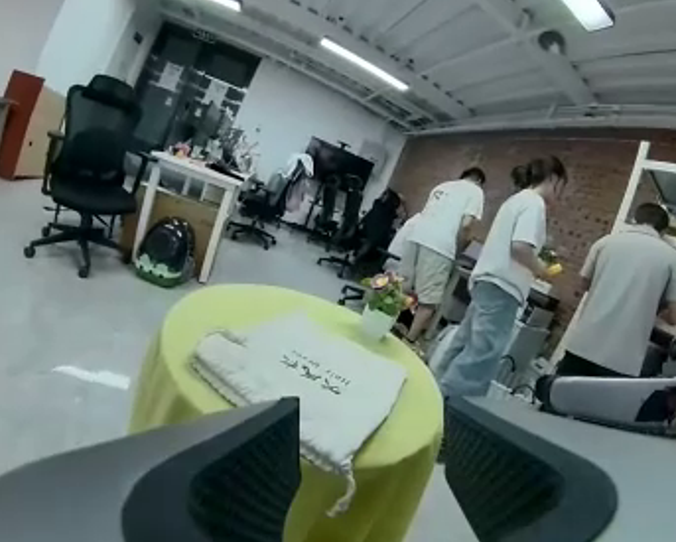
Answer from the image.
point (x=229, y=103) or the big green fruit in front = No big green fruit in this image.
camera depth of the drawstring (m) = 0.29
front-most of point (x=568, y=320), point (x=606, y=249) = point (x=606, y=249)
